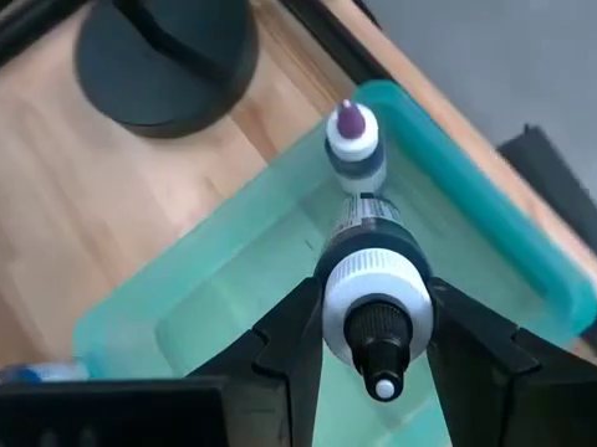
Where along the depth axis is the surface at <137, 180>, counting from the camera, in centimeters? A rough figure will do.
35 centimeters

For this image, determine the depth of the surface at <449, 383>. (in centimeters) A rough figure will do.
8 centimeters

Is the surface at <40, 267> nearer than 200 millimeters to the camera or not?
No

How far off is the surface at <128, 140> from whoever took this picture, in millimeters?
359 millimeters

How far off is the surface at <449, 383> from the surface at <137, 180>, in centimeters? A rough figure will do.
32 centimeters

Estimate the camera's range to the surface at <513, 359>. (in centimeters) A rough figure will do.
6 centimeters

